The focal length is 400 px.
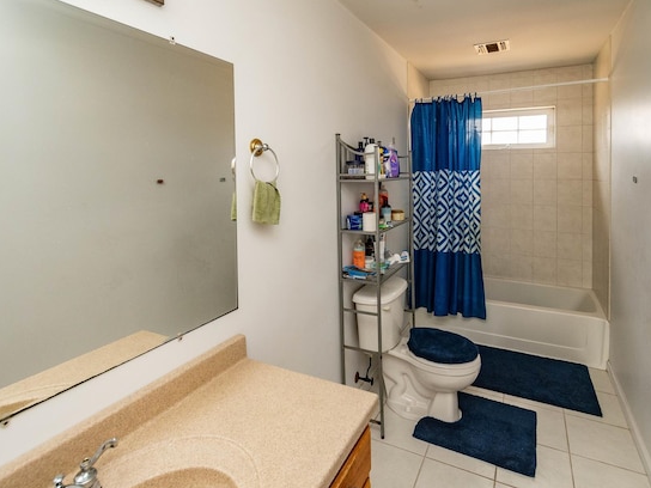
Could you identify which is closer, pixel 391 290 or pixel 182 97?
pixel 182 97

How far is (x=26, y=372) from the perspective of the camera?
885 mm

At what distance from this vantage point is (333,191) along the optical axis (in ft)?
7.07

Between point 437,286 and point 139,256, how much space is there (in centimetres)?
267

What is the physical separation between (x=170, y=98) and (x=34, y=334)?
74cm

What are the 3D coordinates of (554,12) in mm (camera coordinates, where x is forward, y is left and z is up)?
(2434, -1369, 1384)

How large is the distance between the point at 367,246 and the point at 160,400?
1.47 meters

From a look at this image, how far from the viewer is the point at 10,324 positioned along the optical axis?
856mm

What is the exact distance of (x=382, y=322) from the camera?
2301 mm

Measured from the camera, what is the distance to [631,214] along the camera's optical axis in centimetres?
228

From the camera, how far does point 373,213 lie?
2.22 metres

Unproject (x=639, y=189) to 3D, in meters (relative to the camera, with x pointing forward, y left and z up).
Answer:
(2.09, -1.61, 0.28)

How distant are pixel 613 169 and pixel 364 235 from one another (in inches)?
73.4

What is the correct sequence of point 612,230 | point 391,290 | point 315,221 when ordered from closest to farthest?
1. point 315,221
2. point 391,290
3. point 612,230

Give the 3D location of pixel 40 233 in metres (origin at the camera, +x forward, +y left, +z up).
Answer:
(0.90, 0.64, 0.02)

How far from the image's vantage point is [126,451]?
0.99 m

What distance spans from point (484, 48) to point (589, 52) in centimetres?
94

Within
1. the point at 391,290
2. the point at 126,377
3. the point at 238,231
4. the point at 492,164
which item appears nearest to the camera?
the point at 126,377

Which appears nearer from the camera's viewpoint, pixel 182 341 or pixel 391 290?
pixel 182 341

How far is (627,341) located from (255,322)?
86.6 inches

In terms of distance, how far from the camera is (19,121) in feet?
2.83

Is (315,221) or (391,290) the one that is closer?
(315,221)

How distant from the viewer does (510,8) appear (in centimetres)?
236
